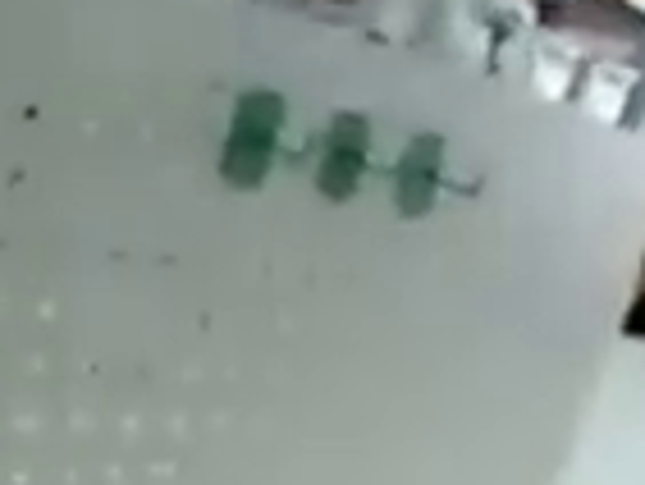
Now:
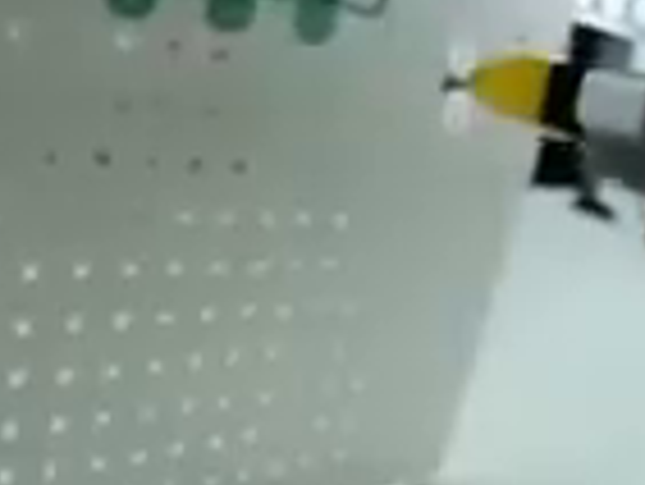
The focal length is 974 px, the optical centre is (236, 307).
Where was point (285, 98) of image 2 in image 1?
[385, 270]
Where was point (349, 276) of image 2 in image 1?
[434, 438]
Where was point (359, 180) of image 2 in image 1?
[449, 346]
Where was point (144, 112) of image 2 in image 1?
[248, 276]
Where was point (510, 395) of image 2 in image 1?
out of view
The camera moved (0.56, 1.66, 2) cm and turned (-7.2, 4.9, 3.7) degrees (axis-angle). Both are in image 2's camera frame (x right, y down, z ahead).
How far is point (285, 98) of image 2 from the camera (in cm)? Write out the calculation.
Match in image 1: (385, 270)
Lens distortion: small
Corrected for the turn = (385, 270) rotated by (7.2, -4.9, -3.7) degrees = (295, 140)
Shift in y = 140 − 98 = 42 px
Pixels from centre = 140 − 307 = -167 px
Depth = (focal length × move down − pixels from centre × move ahead) ÷ shift = (974 × 1.66 − (-167) × 2) ÷ 42 = (1616.84 − (-334)) ÷ 42 = 1950.84 ÷ 42 = 46.4 cm
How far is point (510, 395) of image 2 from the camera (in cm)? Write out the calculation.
Match in image 1: out of view, so can't triangulate
Depth by eye ≈ 90.2 cm
